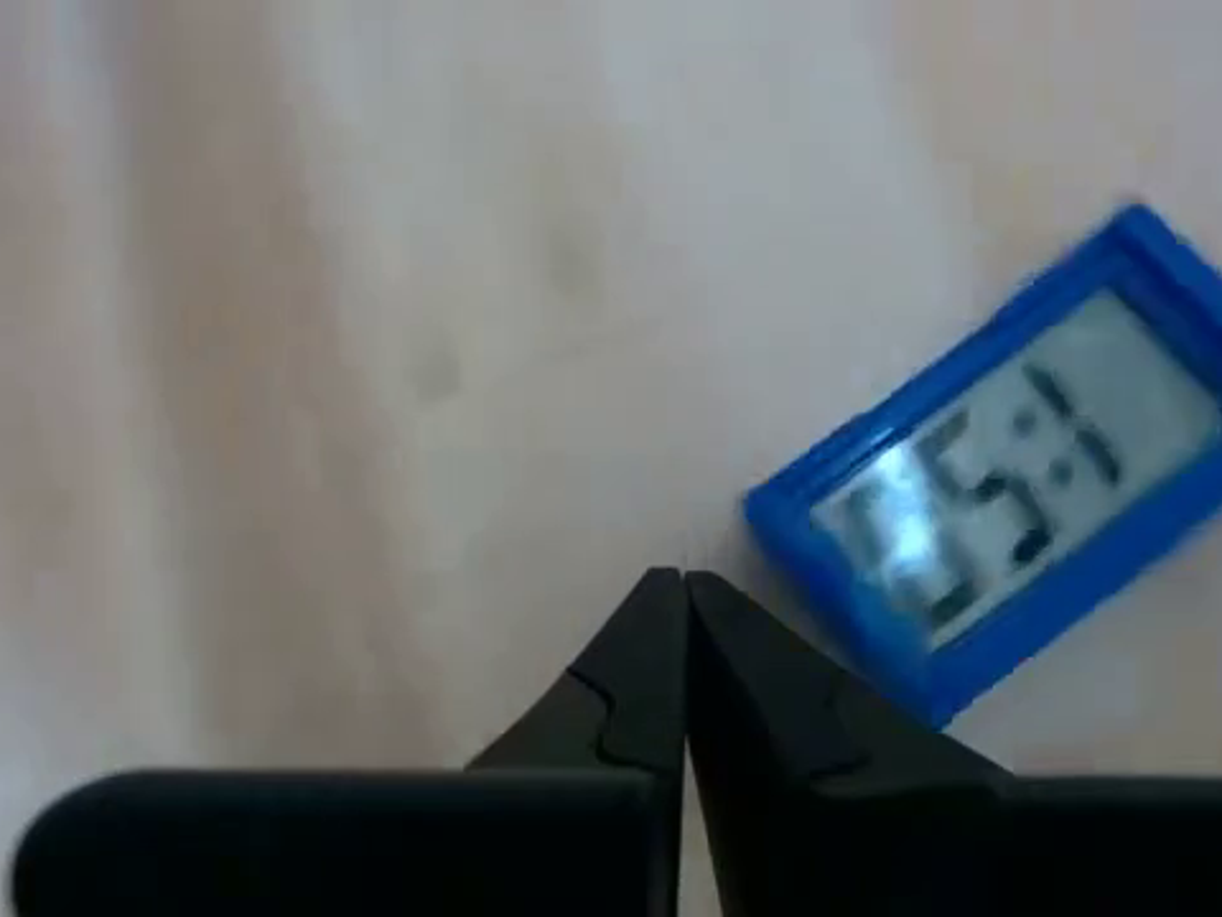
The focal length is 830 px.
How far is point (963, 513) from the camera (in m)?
0.105
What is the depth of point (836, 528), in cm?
10.7
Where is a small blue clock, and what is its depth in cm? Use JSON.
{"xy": [1050, 457], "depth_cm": 10.4}
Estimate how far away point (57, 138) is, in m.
0.147
